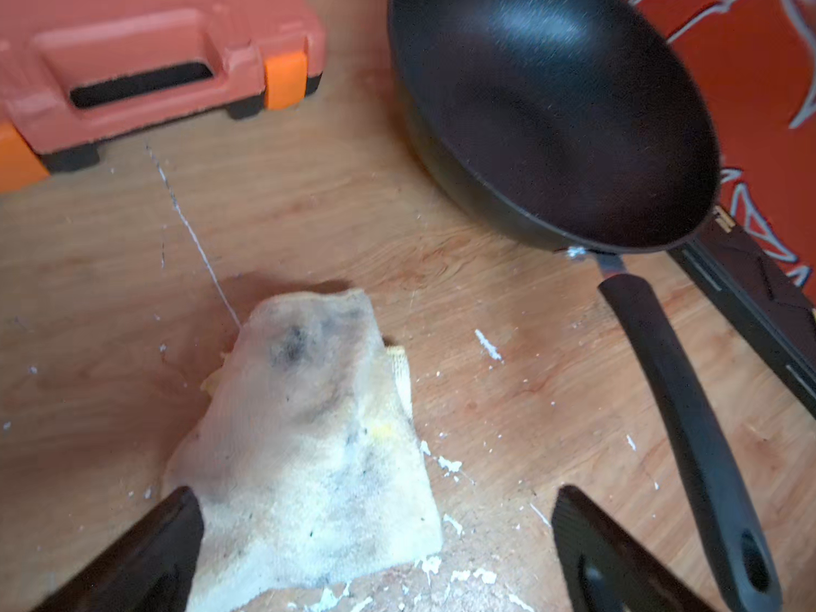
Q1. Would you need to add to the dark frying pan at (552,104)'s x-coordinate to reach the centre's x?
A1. No

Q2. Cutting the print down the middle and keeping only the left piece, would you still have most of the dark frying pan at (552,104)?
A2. No

